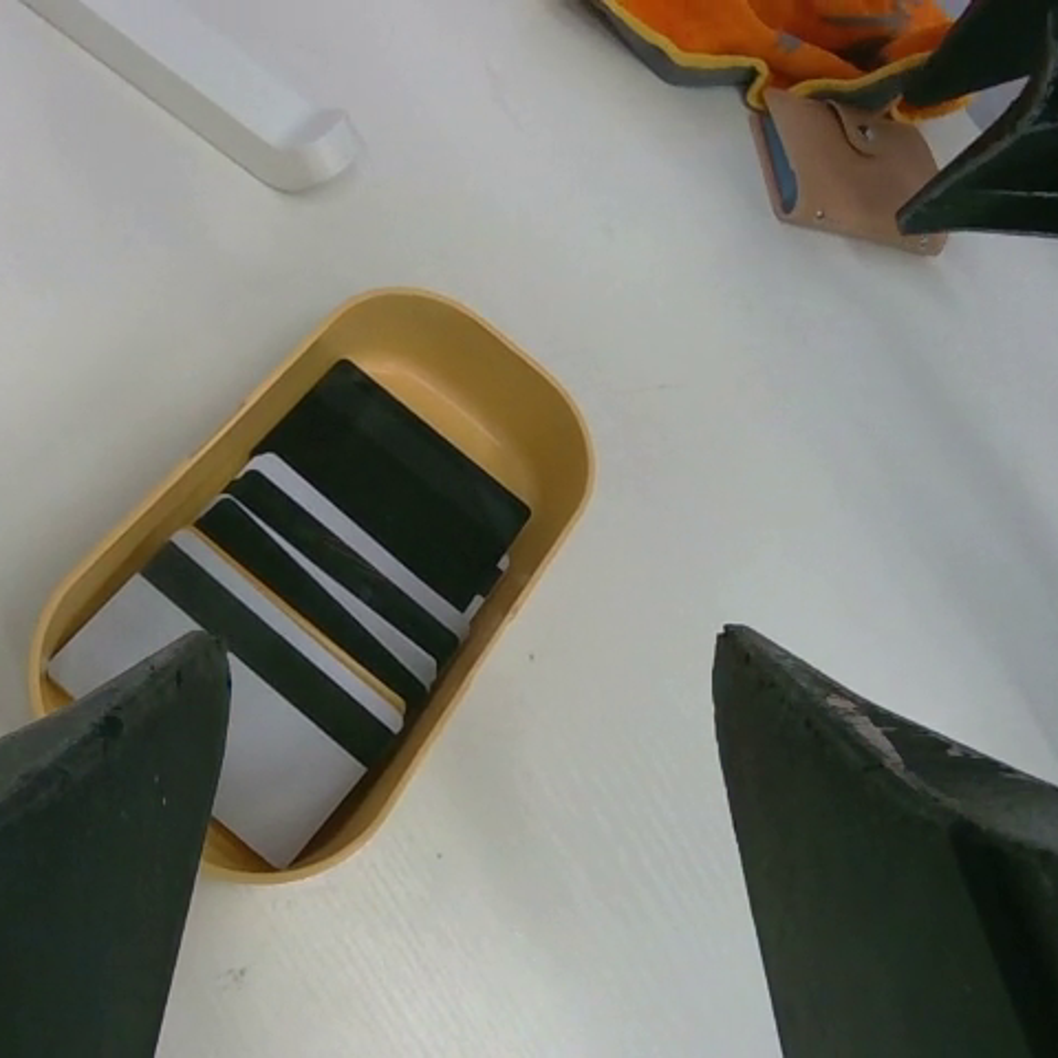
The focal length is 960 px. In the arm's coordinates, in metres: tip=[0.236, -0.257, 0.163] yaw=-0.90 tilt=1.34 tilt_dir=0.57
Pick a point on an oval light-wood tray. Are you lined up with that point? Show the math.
Oval light-wood tray: pixel (552, 430)
Spot straight below the gripper: (286, 793)
Gap right in the picture ≈ 0.079 m
Gap up in the picture ≈ 0.125 m
Picture right, in the arm's axes = (cos(yaw), sin(yaw)) = (cos(-0.90), sin(-0.90)) = (0.622, -0.783)
Picture up, in the arm's axes = (-sin(yaw), cos(yaw)) = (0.783, 0.622)
Move = gap right × picture right + gap up × picture up = 0.079 × (0.622, -0.783) + 0.125 × (0.783, 0.622) = (0.147, 0.016) m
New position = tip + move = (0.236, -0.257) + (0.147, 0.016) = (0.383, -0.241) m
Length of the move = √(0.147² + 0.016²) = 0.148 m
Lined up (within 0.02 m)? 0.148 ≥ 0.02, so no
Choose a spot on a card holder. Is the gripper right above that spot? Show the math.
Card holder: pixel (849, 181)
Spot straight below the gripper: (286, 793)
Gap right in the picture ≈ 0.260 m
Gap up in the picture ≈ 0.316 m
Picture right, in the arm's axes = (cos(yaw), sin(yaw)) = (cos(-0.90), sin(-0.90)) = (0.622, -0.783)
Picture up, in the arm's axes = (-sin(yaw), cos(yaw)) = (0.783, 0.622)
Move = gap right × picture right + gap up × picture up = 0.260 × (0.622, -0.783) + 0.316 × (0.783, 0.622) = (0.409, -0.007) m
New position = tip + move = (0.236, -0.257) + (0.409, -0.007) = (0.645, -0.264) m
Length of the move = √(0.409² + (-0.007)²) = 0.409 m
Lined up (within 0.02 m)? 0.409 ≥ 0.02, so no
